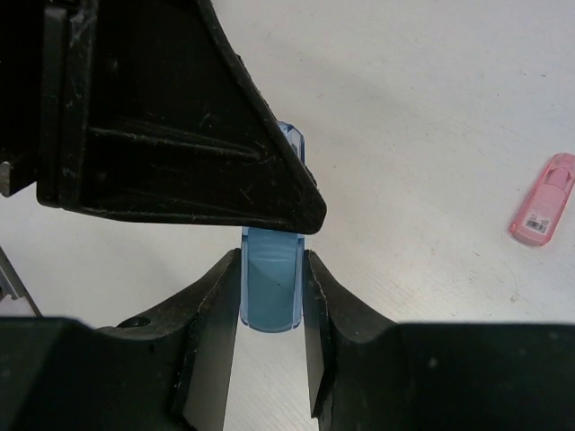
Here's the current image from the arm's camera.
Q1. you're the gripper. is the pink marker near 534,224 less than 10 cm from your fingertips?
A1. no

